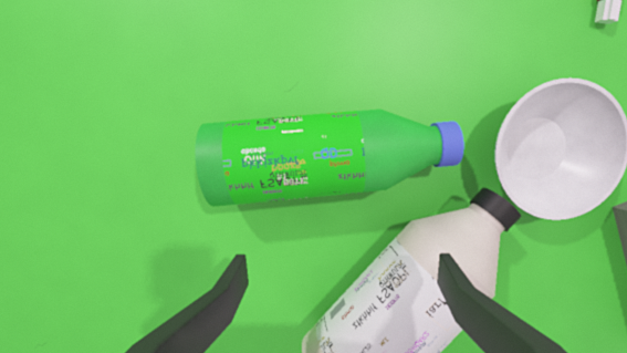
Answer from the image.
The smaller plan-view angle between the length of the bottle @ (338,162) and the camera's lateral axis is 5 degrees.
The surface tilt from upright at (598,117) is 38 degrees.
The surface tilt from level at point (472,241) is 40 degrees.
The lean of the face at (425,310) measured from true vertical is 76 degrees.
